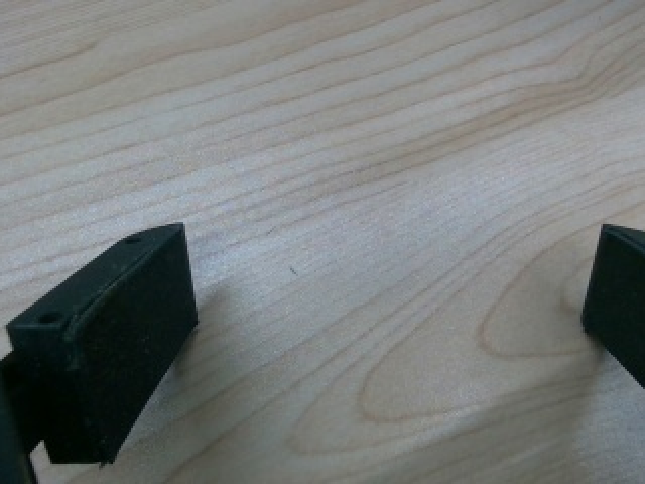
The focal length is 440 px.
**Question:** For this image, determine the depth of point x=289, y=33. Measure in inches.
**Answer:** 5.4 in

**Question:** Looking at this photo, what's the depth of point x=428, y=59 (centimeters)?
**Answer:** 12.9 cm

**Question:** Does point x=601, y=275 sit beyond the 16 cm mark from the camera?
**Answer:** nope

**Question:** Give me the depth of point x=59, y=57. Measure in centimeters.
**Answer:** 13.7 cm

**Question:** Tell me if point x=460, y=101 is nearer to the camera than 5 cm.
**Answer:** nope

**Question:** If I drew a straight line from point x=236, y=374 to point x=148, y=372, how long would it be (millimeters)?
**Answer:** 26 mm

